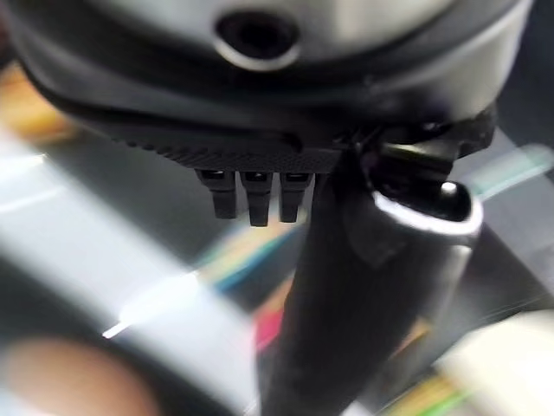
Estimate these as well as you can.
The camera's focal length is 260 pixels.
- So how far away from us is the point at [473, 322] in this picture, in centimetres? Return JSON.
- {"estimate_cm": 61.8}
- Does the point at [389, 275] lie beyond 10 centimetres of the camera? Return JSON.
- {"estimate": false}
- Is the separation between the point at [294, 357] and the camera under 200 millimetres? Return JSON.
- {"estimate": true}
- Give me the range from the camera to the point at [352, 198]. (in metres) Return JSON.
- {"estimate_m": 0.061}
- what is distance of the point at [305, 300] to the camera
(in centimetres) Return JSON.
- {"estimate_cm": 8.2}
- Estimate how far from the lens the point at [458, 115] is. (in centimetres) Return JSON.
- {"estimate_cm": 5.7}
